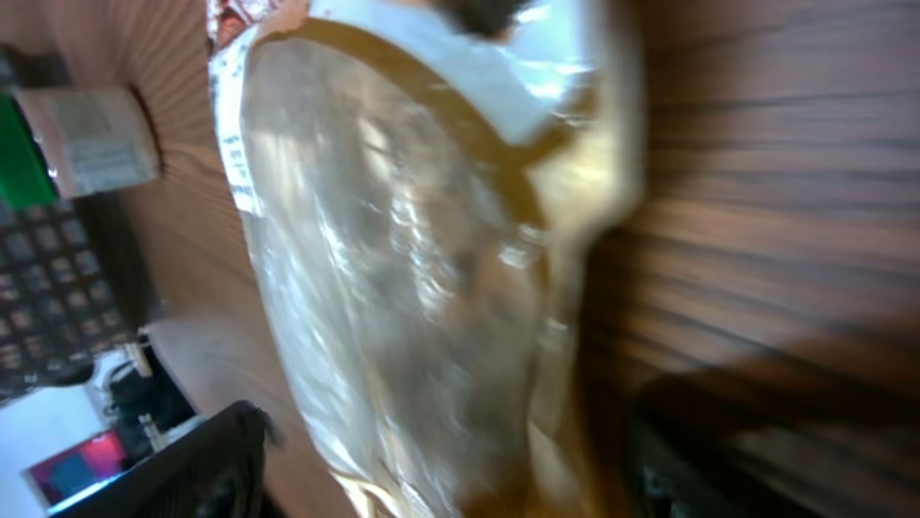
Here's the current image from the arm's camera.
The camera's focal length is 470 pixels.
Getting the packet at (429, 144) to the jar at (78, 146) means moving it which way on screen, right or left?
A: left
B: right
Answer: A
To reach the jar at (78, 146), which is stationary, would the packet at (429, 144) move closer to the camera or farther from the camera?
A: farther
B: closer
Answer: A
